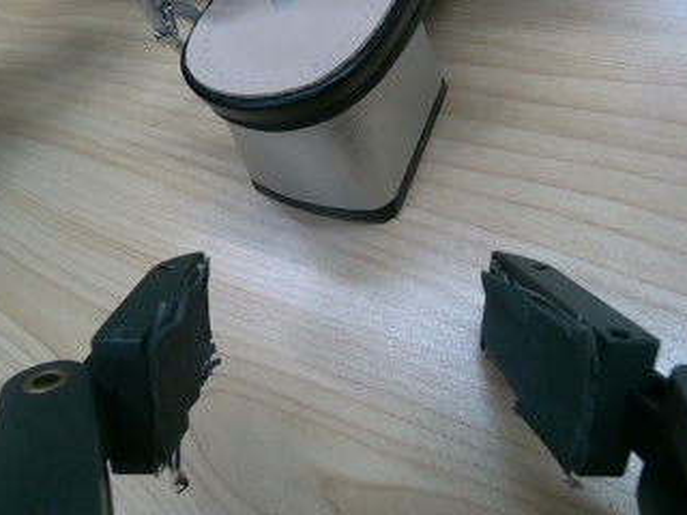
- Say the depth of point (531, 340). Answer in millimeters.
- 81 millimeters.
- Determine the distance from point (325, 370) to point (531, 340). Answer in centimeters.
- 5.6 centimeters.
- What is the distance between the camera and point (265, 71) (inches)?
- 3.9 inches.
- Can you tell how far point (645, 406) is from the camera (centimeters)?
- 6.8 centimeters.
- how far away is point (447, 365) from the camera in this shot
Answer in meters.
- 0.115 meters.
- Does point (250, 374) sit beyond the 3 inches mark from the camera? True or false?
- True.
